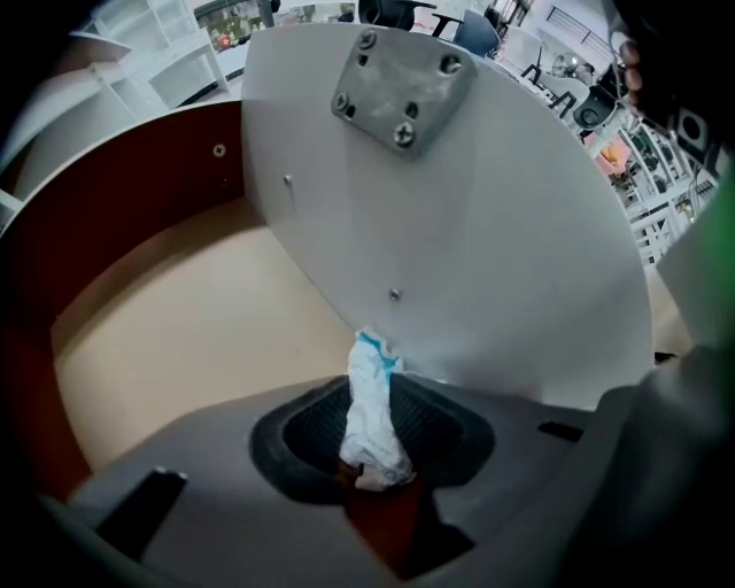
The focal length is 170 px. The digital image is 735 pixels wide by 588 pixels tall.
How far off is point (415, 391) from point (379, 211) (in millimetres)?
87

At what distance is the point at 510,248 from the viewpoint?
0.160 feet

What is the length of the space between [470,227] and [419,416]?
8.3 cm

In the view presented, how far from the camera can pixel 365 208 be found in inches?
3.12

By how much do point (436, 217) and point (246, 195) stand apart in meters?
0.214

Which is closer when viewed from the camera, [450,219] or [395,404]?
[450,219]

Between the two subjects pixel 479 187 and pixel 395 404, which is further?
pixel 395 404

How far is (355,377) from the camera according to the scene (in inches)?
4.27

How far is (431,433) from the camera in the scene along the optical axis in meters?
0.062

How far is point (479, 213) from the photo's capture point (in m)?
0.050

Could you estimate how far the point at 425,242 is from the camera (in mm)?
69

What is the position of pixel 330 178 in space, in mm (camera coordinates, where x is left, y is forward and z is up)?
(21, 83, 62)

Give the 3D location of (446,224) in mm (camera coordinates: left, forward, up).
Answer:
(-29, 60, 26)

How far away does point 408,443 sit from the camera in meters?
0.075

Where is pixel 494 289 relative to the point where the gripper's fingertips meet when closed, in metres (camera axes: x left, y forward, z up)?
(-0.040, -0.051, 0.055)

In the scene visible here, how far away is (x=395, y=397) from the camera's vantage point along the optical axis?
0.307ft

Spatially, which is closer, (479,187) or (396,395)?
(479,187)

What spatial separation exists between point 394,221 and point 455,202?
2.7 centimetres

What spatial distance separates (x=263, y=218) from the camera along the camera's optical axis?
15.9 centimetres

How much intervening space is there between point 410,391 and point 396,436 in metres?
0.036

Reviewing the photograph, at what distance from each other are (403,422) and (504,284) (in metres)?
0.085

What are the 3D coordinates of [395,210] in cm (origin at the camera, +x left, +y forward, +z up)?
(-1.1, 7.0, 3.5)

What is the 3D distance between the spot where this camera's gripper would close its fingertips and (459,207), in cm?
10.4
